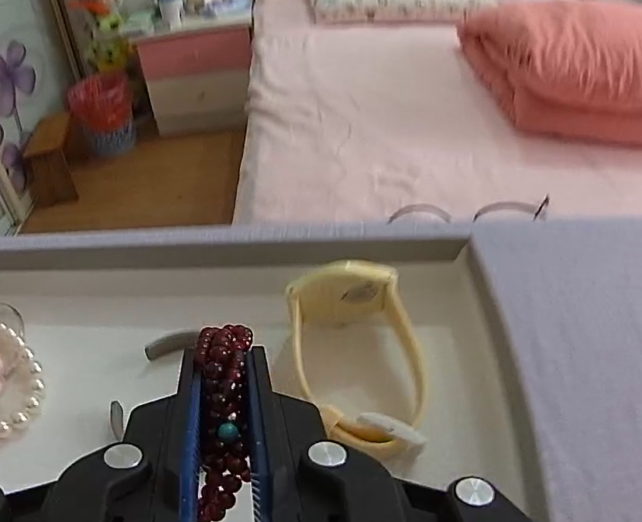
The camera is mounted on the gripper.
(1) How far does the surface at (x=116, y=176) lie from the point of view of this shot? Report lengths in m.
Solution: 1.647 metres
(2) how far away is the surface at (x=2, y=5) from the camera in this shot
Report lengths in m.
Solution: 1.264 metres
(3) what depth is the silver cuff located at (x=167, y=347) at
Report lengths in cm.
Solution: 20.5 centimetres
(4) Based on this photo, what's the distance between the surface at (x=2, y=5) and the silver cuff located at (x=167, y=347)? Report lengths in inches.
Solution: 70.1 inches
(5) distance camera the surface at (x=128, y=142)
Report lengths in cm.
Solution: 174.8 centimetres
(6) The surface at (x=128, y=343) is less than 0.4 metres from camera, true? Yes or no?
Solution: yes
